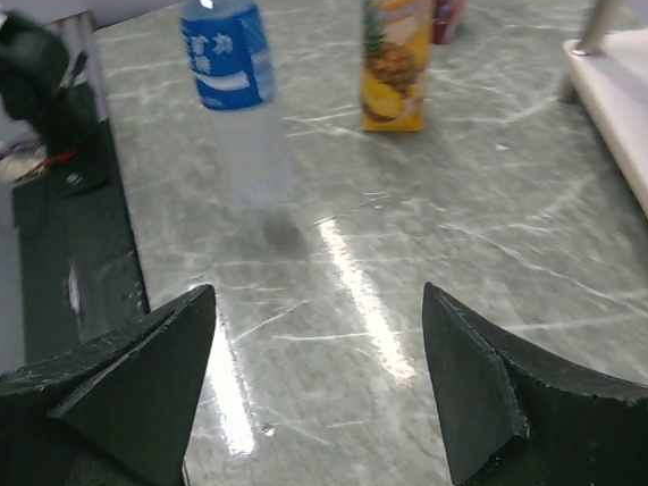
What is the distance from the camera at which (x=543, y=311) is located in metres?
0.399

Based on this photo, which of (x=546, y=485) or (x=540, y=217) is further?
(x=540, y=217)

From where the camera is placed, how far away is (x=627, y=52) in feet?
1.519

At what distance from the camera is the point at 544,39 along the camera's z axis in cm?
58.4

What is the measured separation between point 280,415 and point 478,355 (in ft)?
1.067

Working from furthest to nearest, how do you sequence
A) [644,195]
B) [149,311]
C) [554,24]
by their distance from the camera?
[554,24]
[149,311]
[644,195]

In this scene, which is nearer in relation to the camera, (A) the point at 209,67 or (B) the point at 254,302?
(A) the point at 209,67

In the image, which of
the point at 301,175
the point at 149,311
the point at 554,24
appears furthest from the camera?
the point at 554,24

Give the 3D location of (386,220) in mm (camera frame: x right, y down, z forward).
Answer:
(65, -23, 467)

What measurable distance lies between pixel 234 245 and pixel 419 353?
0.714ft

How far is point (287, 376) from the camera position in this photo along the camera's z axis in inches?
15.63

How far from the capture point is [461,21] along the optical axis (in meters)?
0.621

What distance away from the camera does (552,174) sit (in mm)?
473

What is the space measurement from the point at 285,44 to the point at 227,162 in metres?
0.328

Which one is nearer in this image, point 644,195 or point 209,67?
point 209,67

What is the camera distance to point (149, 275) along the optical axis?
46.7 cm

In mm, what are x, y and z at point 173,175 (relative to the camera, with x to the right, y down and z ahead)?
(-180, -81, 534)

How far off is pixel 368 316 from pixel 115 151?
385mm

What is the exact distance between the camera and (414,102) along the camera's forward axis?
0.486 meters

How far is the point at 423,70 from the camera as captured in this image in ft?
1.507

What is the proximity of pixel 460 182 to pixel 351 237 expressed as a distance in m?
0.136

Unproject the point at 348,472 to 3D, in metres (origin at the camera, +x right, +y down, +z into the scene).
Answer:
(0.020, 0.182, 0.352)

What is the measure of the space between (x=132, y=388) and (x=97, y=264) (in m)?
0.436
